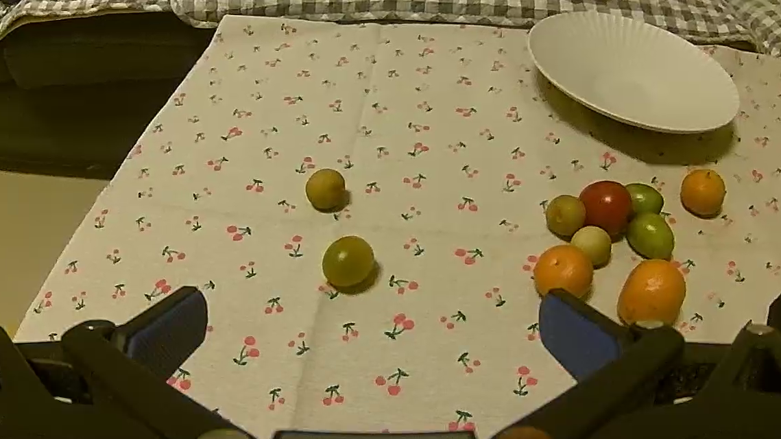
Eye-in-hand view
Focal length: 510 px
From the image, the width of the green round fruit at column 347, row 260 is estimated at 31 millimetres.
Seen from the camera, the yellow-green fruit at column 324, row 189 lies at a depth of 342 millimetres.
